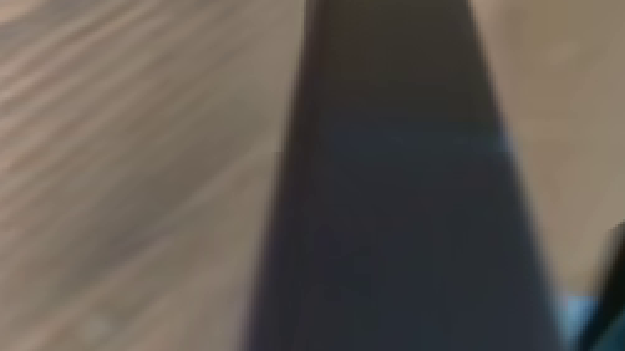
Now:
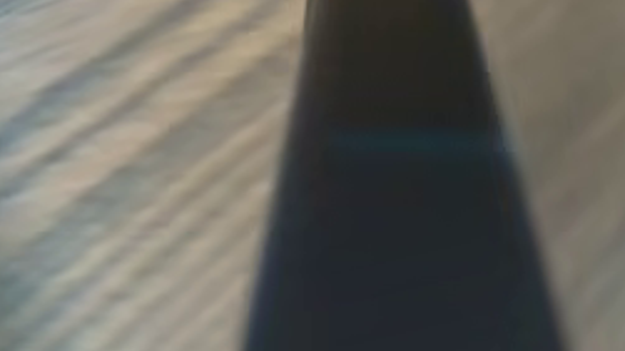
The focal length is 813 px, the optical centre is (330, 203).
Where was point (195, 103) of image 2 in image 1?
out of view
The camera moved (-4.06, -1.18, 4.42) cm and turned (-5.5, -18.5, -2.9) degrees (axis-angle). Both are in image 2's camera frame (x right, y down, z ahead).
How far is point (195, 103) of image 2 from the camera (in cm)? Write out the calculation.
Same point in image 1: out of view, so can't triangulate
Depth: about 17.0 cm
